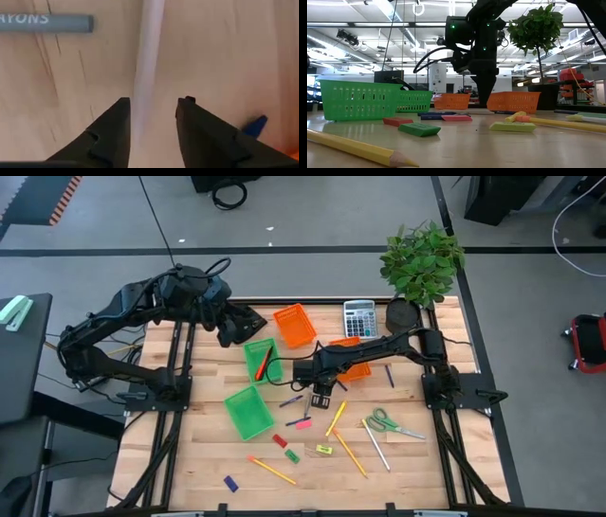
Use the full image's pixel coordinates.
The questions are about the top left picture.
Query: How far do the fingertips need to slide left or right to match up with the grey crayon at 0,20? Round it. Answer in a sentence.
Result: Laterally, the grey crayon at 0,20 lies away from the gripper tips by 3 inches to the left.
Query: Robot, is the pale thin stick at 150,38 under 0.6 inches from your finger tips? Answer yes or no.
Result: no
